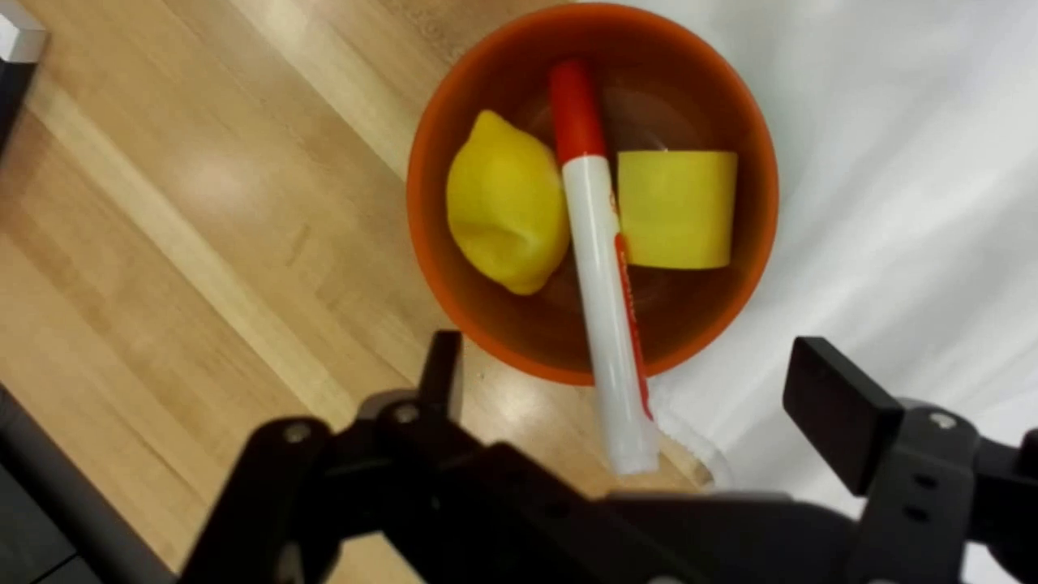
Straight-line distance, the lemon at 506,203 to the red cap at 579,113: 3.9 cm.
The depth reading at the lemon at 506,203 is 19.8 cm.
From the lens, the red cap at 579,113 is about 19.9 cm away.
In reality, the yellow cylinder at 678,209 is 3.6 cm wide.
